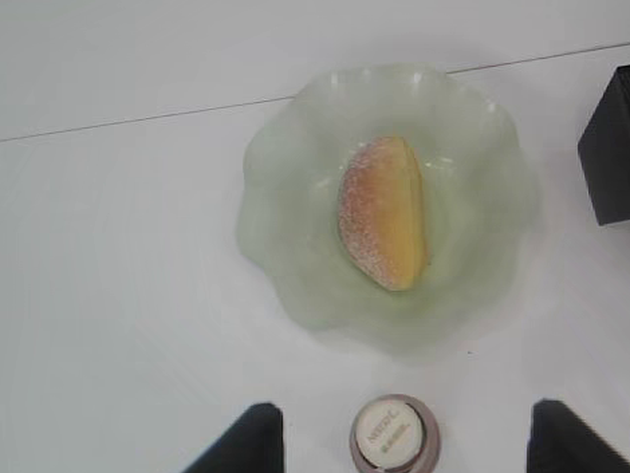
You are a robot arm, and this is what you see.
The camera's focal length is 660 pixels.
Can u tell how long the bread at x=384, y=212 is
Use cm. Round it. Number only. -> 11
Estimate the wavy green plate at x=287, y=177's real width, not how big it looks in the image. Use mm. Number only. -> 212
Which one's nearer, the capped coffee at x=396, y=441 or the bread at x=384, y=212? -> capped coffee
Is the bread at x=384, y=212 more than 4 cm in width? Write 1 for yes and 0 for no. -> 1
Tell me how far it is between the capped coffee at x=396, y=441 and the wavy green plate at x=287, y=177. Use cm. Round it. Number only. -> 26
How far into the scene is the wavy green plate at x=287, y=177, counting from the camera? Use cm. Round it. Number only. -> 51
